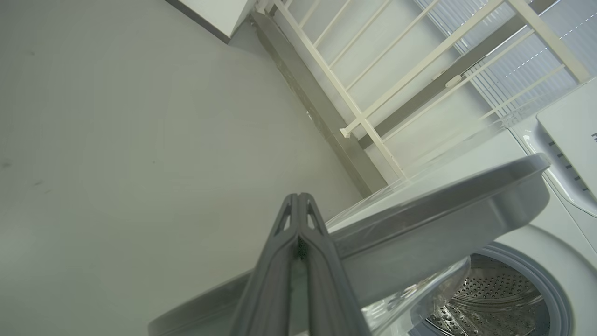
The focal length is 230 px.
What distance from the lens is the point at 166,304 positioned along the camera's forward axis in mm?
516
